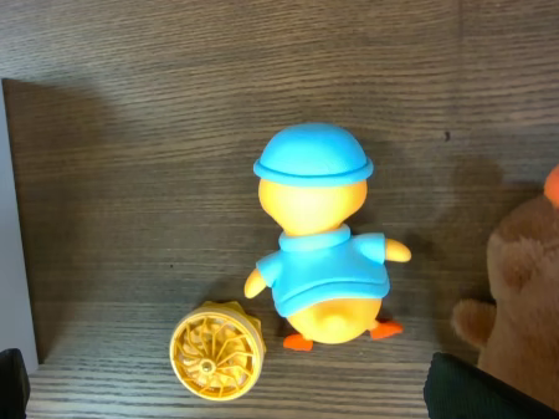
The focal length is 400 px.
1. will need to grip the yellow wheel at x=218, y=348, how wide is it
Around 2.0 inches across.
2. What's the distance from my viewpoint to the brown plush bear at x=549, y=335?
Looks like 5.7 inches.
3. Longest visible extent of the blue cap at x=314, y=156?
Estimated 1.8 inches.
